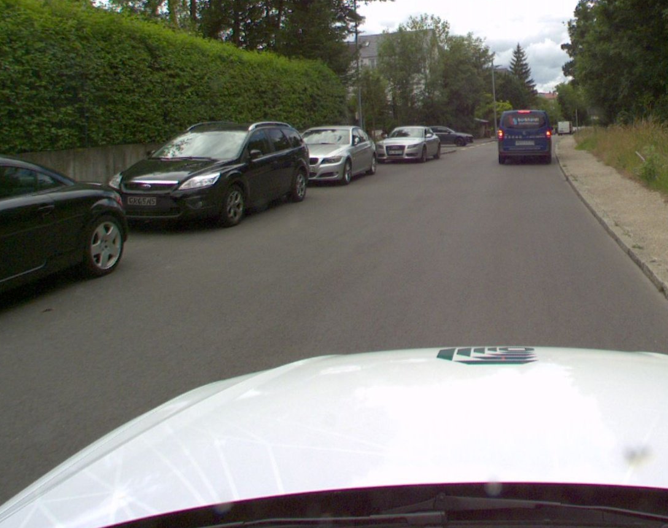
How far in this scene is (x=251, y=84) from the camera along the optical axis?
17.4 metres

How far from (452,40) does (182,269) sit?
4728 cm

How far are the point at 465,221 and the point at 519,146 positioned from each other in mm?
11279

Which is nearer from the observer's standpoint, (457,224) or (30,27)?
(457,224)

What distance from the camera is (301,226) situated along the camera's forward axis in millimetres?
9140

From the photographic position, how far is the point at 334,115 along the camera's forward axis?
23556 mm

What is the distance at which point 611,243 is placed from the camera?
689cm

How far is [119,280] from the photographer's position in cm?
674

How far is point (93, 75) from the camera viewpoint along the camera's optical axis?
11524 millimetres

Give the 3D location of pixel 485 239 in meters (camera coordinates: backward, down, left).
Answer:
(-7.54, -0.25, -1.92)

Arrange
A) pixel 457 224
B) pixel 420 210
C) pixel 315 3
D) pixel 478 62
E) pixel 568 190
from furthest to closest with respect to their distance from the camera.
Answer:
pixel 478 62, pixel 315 3, pixel 568 190, pixel 420 210, pixel 457 224

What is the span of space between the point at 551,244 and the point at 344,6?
899 inches

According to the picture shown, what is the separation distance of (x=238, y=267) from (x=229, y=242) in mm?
1667

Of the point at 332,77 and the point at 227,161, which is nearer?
the point at 227,161

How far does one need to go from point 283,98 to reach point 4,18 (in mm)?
9666

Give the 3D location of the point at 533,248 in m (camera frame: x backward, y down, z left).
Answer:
(-6.94, -0.12, -2.36)

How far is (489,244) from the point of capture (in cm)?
725

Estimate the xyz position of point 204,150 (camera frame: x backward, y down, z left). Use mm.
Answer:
(-11103, -1972, 2205)

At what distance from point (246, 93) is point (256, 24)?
11247mm

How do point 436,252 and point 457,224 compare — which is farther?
point 457,224

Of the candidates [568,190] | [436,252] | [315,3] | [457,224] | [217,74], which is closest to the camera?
[436,252]

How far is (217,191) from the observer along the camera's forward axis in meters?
9.17

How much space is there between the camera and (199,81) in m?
14.9
